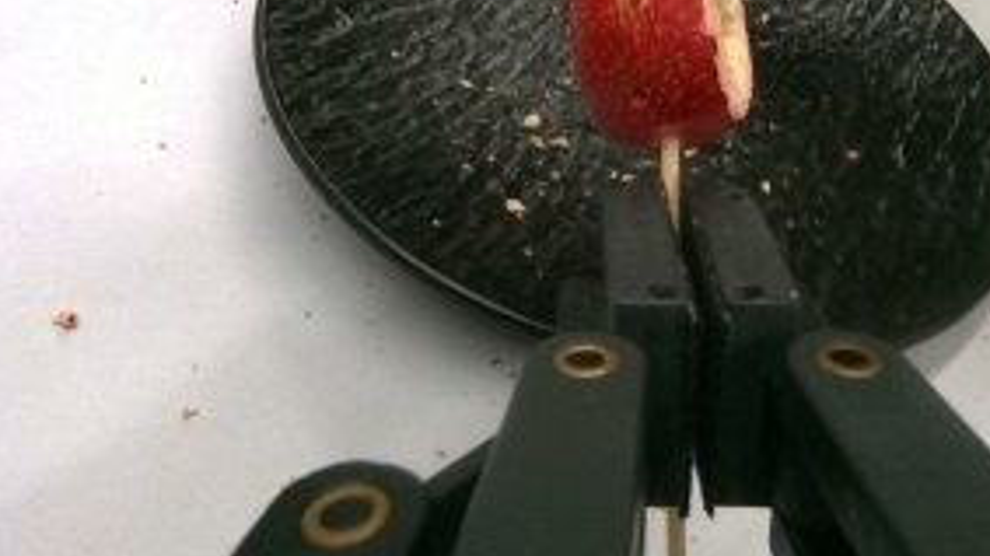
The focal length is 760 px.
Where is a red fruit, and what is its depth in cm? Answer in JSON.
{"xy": [662, 68], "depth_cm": 9.2}
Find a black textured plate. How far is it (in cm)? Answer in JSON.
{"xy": [453, 152], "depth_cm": 17.7}
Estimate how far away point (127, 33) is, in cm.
19.9
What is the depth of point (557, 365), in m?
0.07
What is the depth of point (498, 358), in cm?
16.0
